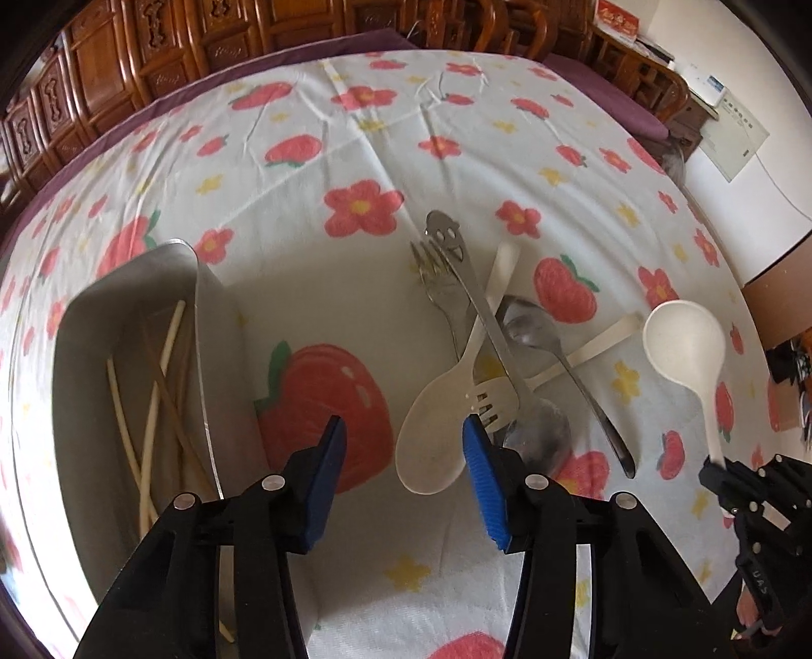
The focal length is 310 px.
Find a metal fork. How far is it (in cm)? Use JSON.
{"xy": [444, 289], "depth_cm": 17.0}
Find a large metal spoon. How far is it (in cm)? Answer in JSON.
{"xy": [539, 435], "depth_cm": 13.8}
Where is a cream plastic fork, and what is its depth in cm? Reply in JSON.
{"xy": [495, 392], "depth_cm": 14.8}
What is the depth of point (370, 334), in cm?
16.4
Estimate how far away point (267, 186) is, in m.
0.198
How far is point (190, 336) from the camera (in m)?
0.155
